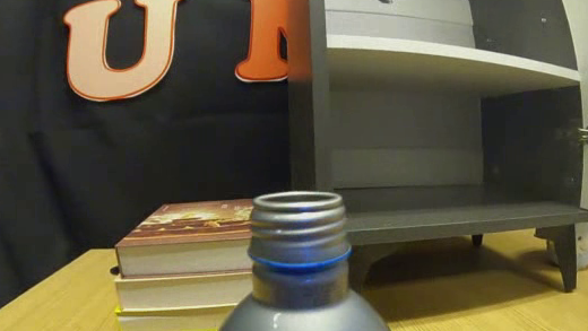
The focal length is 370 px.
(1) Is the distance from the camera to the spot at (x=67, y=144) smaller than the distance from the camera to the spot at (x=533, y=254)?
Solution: No
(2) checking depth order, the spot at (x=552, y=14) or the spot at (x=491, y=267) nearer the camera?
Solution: spot at (x=552, y=14)
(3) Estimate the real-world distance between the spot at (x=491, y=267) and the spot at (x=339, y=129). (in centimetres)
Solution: 36.1
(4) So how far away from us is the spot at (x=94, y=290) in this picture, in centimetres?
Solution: 48.0
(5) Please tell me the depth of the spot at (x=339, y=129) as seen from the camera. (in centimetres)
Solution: 58.6
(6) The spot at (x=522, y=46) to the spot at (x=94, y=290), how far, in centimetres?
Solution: 81.5
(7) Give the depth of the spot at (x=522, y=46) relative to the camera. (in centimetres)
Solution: 46.3
